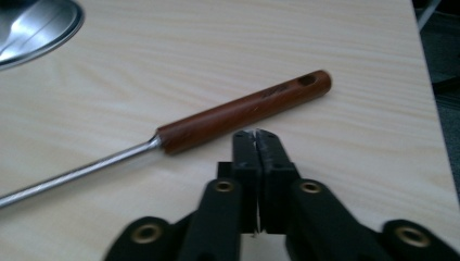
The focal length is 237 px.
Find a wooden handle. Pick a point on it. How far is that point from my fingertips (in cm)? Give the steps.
Where the fingertips would meet: at (248, 144), depth ≈ 11.2 cm
Wooden handle: at (243, 111), depth ≈ 14.8 cm
Forward = object depth - fingertip depth = 14.8 - 11.2 = 3.6 cm
Right of the fingertips ≈ 0.0 cm
Down from the fingertips ≈ -1.8 cm
Total distance = √(forward² + right² + down²) = √(3.6² + 0.0² + (-1.8)²) = 4.0 cm
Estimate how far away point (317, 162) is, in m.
0.142
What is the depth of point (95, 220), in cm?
12.1
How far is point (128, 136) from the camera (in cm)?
15.4
